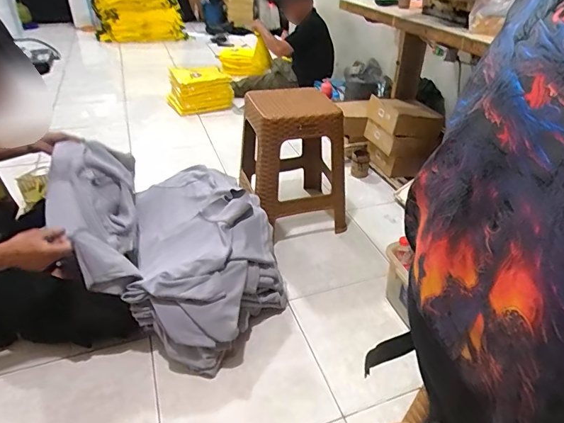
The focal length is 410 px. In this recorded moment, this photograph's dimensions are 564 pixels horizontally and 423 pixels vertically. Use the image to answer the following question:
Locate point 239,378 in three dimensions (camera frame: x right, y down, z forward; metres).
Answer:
(-0.106, 0.428, 1.075)

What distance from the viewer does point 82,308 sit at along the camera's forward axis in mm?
1189

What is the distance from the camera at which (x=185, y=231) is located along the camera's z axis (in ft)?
4.132

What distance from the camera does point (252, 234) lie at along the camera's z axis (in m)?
1.158

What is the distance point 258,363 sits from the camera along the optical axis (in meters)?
1.099

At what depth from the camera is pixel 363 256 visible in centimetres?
150.0

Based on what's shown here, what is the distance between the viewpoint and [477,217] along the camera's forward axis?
0.263 metres

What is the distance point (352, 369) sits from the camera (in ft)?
3.587

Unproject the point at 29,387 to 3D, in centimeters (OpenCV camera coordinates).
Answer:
(-61.7, 43.4, 107.4)

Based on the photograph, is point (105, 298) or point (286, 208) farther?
point (286, 208)

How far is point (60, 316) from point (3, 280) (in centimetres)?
16.7

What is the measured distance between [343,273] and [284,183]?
508 millimetres

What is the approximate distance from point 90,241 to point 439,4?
4.534 ft

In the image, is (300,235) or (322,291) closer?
(322,291)

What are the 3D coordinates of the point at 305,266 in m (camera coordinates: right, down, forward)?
(0.084, 0.190, 1.434)

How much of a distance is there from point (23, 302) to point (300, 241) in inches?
33.45

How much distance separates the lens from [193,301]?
3.415 feet

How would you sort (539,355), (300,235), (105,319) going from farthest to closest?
(300,235)
(105,319)
(539,355)

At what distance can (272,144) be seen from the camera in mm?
1343

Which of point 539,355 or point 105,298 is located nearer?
point 539,355

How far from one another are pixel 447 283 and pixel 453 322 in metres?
0.030

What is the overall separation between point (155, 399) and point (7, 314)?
1.559 feet

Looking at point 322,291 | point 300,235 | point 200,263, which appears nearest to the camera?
point 200,263
